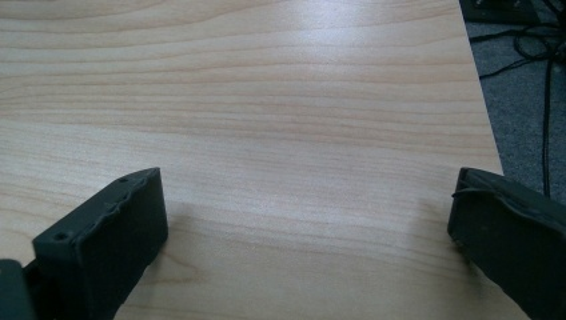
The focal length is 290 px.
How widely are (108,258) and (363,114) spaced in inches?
3.94

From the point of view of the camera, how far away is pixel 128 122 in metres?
0.118

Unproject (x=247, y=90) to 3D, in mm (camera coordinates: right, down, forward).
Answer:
(-15, -30, 125)

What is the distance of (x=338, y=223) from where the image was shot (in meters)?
0.099

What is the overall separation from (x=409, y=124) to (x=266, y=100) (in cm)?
5.9

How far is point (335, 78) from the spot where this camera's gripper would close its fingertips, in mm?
48

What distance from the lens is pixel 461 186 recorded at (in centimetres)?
8.0

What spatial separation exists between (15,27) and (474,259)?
214 mm

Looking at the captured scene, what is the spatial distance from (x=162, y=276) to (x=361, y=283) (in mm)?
63

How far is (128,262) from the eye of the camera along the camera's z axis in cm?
6.7

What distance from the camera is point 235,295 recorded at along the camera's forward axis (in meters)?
0.089

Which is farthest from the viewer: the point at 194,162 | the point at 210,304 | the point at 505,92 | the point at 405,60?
the point at 505,92

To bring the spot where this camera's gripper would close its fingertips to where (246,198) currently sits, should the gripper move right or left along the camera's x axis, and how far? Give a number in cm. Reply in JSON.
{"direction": "left", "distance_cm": 2.2}

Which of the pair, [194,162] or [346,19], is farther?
[346,19]

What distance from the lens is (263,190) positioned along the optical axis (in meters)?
0.105

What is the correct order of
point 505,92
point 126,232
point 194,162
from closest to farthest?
point 126,232, point 194,162, point 505,92

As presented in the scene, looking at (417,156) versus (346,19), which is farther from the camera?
(346,19)

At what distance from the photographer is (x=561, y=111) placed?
99.7 cm

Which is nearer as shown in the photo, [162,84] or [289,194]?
[289,194]

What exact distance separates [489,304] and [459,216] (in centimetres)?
3.3

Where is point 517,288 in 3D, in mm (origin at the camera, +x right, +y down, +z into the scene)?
(52, 29, 64)

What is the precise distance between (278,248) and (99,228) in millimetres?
54

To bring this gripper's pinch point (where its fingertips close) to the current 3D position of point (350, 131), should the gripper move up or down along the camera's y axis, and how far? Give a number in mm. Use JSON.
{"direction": "up", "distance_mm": 18}

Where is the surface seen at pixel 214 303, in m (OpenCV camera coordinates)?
(-0.021, 0.044, 0.088)

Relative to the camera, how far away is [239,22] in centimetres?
14.5

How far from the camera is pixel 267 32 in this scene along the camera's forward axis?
14.2 cm

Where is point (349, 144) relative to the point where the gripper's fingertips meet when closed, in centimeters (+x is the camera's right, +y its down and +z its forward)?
(1.7, -1.2, 0.1)
